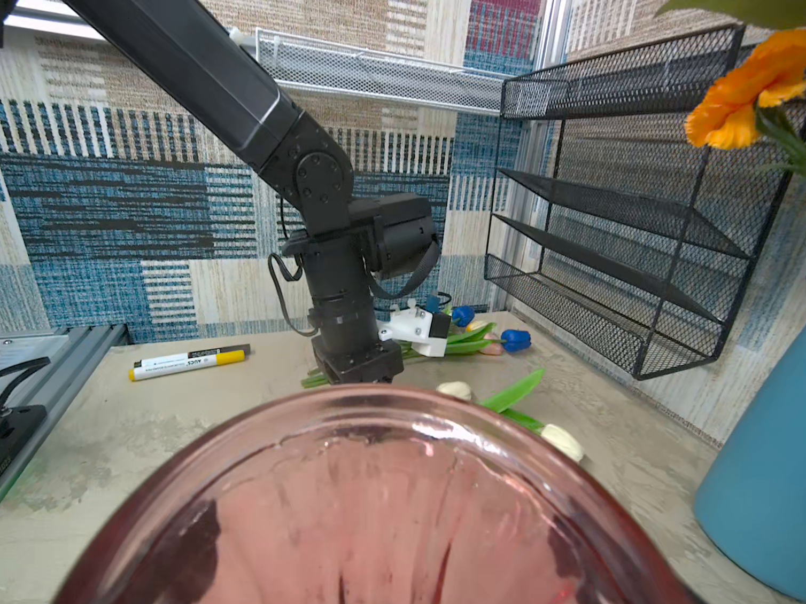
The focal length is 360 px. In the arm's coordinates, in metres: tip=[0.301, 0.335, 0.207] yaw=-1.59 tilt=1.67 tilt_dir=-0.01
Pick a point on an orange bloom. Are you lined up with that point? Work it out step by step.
Orange bloom: at (768, 81)
Where the gripper would land if lowered straight down: below the image
Offset right in the image ≈ 0.236 m
Offset up in the image ≈ 0.194 m
Image right, in the arm's axes = (cos(yaw), sin(yaw)) = (cos(-1.59), sin(-1.59)) = (-0.019, -1.000)
Image up, in the arm's axes = (-sin(yaw), cos(yaw)) = (1.000, -0.019)
Move = offset right × image right + offset up × image up = 0.236 × (-0.019, -1.000) + 0.194 × (1.000, -0.019) = (0.190, -0.240) m
Goal = tip + move = (0.301, 0.335) + (0.190, -0.240) = (0.491, 0.095) m
Length of the move = √(0.190² + (-0.240)²) = 0.306 m
Lined up (within 0.02 m)? 0.306 ≥ 0.02, so no
